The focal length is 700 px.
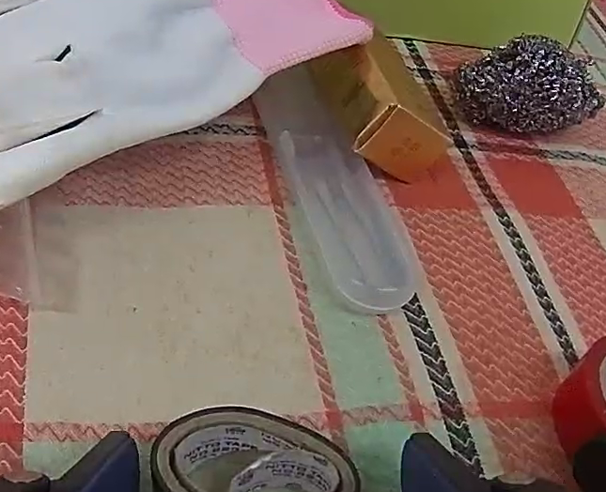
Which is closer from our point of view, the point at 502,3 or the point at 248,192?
the point at 248,192

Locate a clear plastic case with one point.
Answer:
(347,225)

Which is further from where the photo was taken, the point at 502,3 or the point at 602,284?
the point at 502,3

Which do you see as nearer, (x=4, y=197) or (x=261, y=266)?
(x=4, y=197)

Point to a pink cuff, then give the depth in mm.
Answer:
(277, 7), 239 mm

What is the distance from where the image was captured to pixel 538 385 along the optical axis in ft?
0.65

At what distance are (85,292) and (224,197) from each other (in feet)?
0.20

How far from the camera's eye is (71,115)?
193mm

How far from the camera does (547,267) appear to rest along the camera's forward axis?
0.784 feet

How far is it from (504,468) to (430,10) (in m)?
0.23

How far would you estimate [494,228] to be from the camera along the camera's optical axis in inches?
9.72

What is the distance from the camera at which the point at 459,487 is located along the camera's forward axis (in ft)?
0.37

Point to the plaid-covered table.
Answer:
(187, 282)

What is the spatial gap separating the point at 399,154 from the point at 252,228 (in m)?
0.06

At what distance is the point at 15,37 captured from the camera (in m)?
0.19

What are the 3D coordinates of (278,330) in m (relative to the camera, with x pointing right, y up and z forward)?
(-0.007, -0.024, 0.197)

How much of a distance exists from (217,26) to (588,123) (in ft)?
0.65

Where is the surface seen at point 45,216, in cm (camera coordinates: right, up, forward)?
(-8.1, 1.0, 21.0)

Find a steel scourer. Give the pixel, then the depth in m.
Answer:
(530, 82), 0.271 m

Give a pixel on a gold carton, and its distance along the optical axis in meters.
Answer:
(389, 113), 0.230 meters

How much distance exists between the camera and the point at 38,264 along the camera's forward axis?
19.6 centimetres

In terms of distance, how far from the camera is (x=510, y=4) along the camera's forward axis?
327 millimetres
